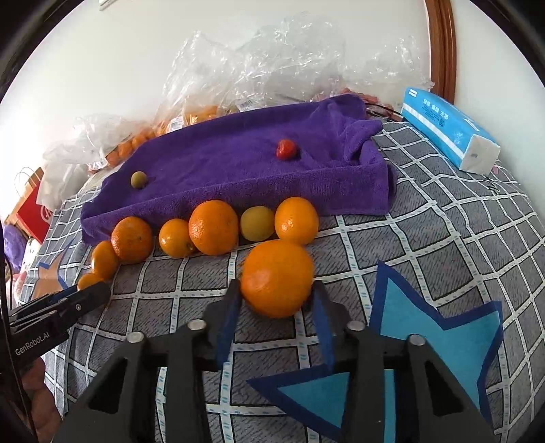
If a second camera were placed far out along the first camera's view direction, facing back at it, which object would it see as closer, the orange at [277, 277] or the green fruit at [258, 219]? The green fruit.
Ranked by vertical place in the image, with rank 1 nearest the top edge, which of the green fruit at [258, 219] or the blue tissue pack at [428, 114] has the lower-numbered rank? The blue tissue pack.
Using a depth slice that isolates whichever of the orange at [277, 277] and the small red fruit at [286, 150] is nearer, would the slice exclude the small red fruit at [286, 150]? Yes.
